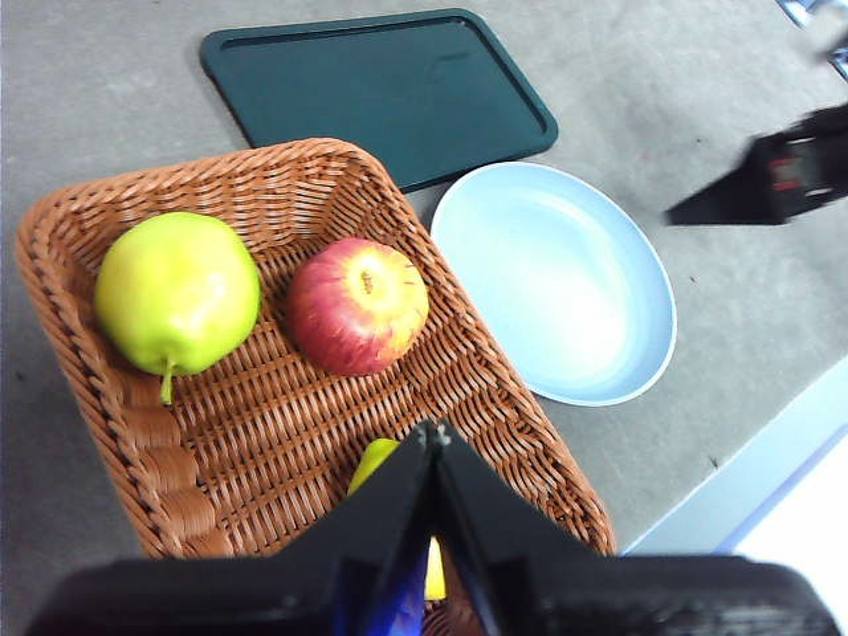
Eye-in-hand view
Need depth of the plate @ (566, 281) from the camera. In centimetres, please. About 46.7 cm.
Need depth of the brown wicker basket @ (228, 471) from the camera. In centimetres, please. About 30.4 cm.
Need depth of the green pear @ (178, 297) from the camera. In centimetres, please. About 26.8 cm.
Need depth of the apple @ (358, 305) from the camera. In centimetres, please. About 30.1 cm.
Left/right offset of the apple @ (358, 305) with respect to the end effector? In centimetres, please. 3.8 cm left.
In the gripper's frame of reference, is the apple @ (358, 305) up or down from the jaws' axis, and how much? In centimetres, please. 2.7 cm down.
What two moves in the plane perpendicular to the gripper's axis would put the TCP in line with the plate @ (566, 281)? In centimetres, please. 10.3 cm right; 6.4 cm down.
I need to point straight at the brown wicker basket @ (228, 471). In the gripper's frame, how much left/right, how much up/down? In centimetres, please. 10.3 cm left; 10.7 cm down.
